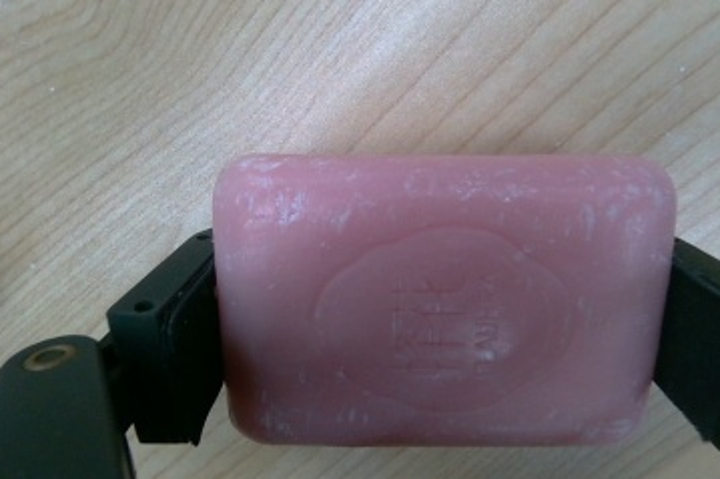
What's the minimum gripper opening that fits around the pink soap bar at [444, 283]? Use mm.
47 millimetres

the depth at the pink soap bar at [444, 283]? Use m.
0.066 metres

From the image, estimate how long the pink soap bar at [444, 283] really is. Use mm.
72 millimetres

